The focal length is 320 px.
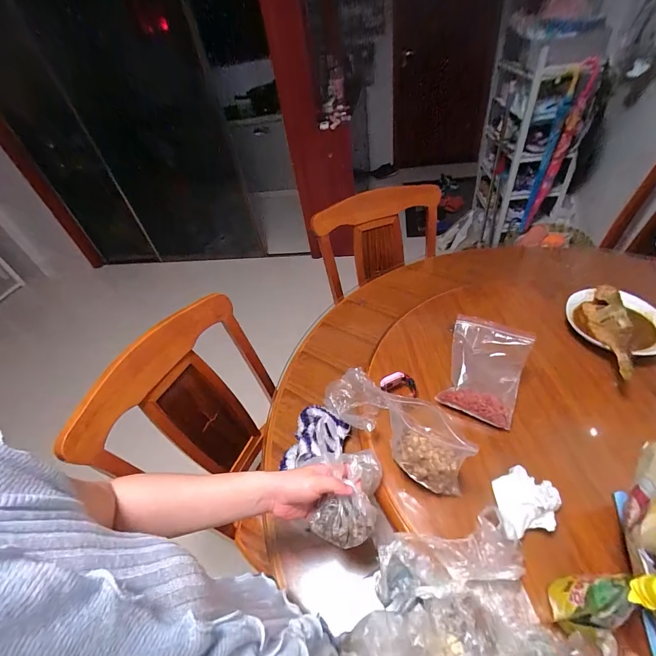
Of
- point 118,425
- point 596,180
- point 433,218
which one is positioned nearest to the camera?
point 118,425

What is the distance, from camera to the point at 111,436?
0.61m

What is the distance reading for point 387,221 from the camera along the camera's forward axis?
1154mm

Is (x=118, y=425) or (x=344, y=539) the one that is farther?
(x=118, y=425)

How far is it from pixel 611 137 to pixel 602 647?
2.26 m

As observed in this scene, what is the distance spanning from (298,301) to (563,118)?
1.73 metres

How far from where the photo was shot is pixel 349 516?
41.4cm

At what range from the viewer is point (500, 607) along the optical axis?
0.41m

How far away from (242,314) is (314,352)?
0.64m

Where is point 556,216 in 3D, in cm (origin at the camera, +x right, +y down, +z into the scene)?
(143.7, -69.8, 202.0)

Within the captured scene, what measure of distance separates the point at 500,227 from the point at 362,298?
1585mm

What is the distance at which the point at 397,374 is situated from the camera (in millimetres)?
654

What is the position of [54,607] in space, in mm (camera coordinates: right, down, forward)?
(-137, 140, 161)

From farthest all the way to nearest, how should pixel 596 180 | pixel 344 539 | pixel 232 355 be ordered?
pixel 596 180 > pixel 232 355 > pixel 344 539

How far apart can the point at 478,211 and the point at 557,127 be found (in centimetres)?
73.6

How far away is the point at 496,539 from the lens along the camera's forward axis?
0.45 metres

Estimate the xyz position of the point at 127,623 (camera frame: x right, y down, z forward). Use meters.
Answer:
(-0.114, 0.169, 0.184)

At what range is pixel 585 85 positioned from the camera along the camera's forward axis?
159.5 centimetres

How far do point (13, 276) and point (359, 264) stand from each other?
1.12 meters

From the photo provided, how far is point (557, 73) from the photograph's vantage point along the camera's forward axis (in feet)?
5.31

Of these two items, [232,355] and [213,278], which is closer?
[232,355]

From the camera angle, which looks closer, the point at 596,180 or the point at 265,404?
the point at 265,404

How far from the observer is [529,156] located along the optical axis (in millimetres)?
1828
